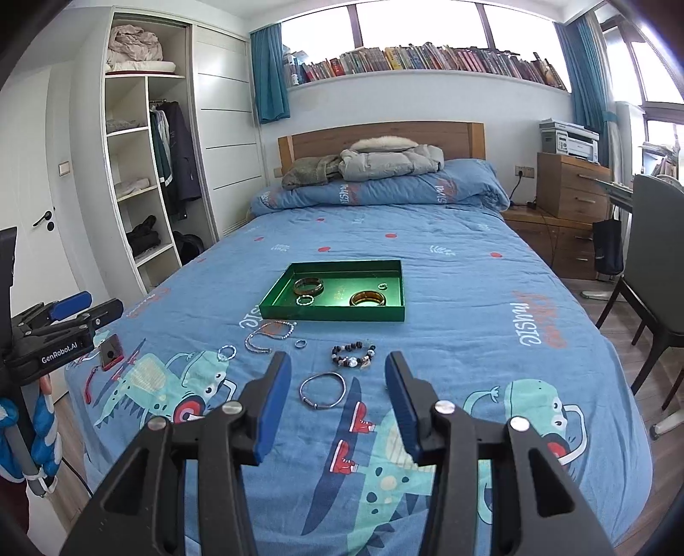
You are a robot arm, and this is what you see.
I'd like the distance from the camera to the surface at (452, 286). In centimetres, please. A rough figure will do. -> About 58 cm.
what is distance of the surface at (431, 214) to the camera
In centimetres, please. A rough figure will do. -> About 118 cm.
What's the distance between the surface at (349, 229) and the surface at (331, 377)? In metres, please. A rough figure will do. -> About 0.79 m.
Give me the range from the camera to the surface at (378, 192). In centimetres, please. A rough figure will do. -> About 139 cm.
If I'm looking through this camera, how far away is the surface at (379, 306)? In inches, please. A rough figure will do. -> About 19 in.
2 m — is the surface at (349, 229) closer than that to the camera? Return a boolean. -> True
